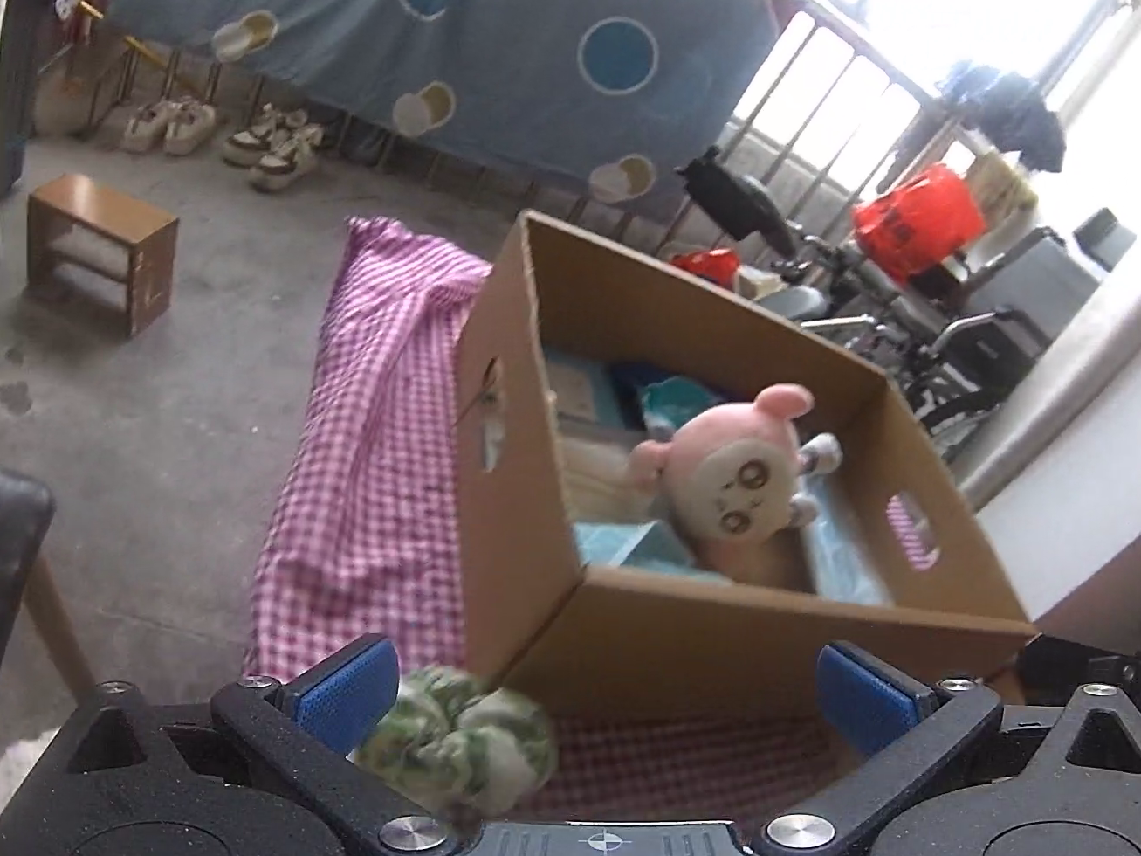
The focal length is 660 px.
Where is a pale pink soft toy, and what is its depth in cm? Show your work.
Location: (729, 472)
Edges: (706, 409), (774, 532)
Span in the image = √((774 − 706)² + (532 − 409)²) = 141 px
Real span ≈ 8.6 cm
Distance = focal length × real span / span in the image = 660 × 8.6 / 141 = 40.3 cm
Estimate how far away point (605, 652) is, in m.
0.250
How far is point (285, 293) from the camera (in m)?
1.098
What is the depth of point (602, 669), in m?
0.261
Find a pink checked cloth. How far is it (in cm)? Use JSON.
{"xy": [360, 550], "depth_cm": 30.4}
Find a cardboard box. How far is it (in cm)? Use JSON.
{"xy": [594, 641], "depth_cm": 24.0}
